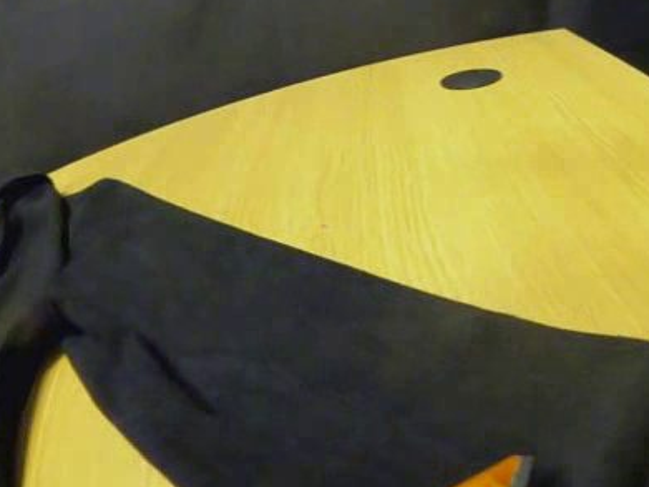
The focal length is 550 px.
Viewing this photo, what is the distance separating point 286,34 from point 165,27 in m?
0.181

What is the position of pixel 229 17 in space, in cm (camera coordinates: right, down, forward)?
(-15.3, -31.9, 65.5)

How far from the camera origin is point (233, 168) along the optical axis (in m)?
0.435

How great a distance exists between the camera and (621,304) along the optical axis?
7.62 inches

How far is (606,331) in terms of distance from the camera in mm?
186

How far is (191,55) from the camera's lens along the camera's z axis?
2.260 feet

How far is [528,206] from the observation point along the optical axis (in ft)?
0.888

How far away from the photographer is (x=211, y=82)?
699 mm

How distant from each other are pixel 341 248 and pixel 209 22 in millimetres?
524

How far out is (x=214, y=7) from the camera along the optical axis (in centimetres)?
65.2

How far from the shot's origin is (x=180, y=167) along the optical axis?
1.572 ft

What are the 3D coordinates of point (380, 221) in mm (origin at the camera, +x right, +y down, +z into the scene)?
(31, -14, 301)

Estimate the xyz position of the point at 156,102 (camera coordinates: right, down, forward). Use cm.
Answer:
(-25.4, -21.5, 72.5)

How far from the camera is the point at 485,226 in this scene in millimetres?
268
